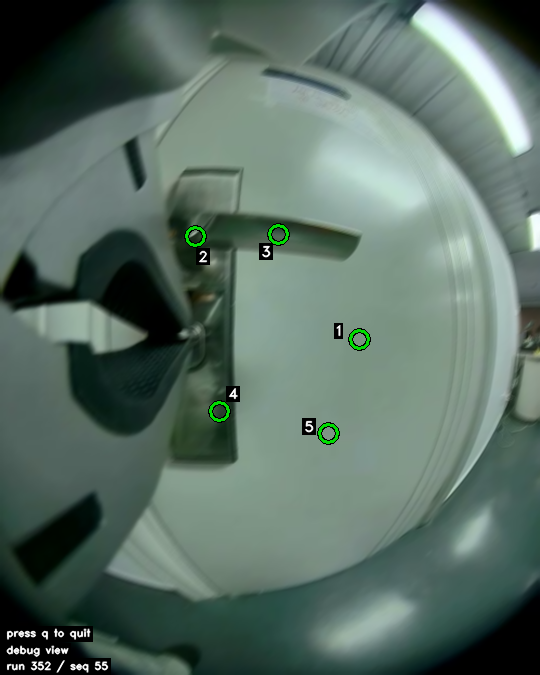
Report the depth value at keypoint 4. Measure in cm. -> 14.1 cm
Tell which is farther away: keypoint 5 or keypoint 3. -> Keypoint 5
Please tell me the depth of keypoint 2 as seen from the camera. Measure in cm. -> 8.6 cm
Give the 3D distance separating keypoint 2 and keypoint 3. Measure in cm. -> 5.2 cm
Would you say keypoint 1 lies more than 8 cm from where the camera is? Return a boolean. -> True
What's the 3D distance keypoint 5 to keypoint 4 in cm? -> 13.2 cm
